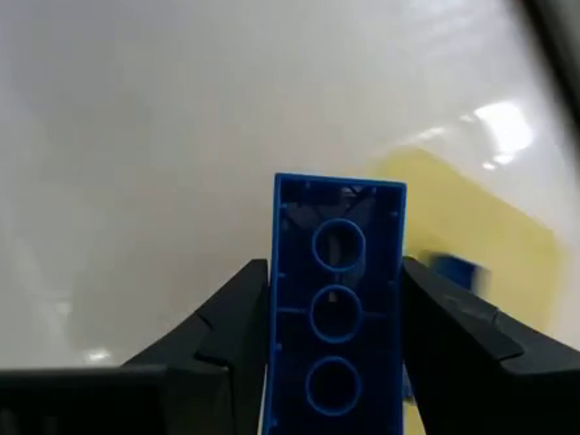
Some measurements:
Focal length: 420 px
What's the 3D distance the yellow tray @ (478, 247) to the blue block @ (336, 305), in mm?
I get 238 mm.
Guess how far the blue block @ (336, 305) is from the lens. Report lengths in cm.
It's 9.3 cm away.
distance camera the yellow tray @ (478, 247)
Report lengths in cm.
Close to 29.7 cm.
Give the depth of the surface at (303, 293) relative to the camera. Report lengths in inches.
It's roughly 3.7 in from the lens.
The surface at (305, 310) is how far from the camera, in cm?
9.2 cm from the camera.
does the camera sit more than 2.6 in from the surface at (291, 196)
yes
